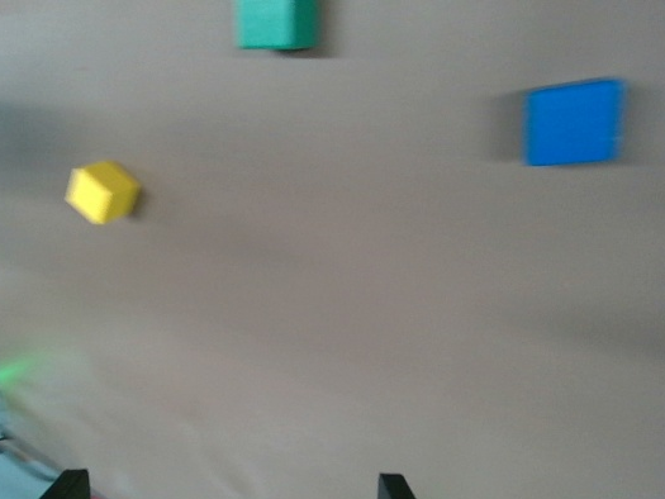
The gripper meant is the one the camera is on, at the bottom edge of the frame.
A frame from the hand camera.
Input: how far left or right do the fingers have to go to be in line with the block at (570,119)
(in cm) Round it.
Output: right: 21 centimeters
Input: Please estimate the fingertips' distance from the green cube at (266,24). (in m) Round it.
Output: around 0.35 meters
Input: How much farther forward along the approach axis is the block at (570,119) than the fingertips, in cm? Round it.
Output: around 17 centimeters
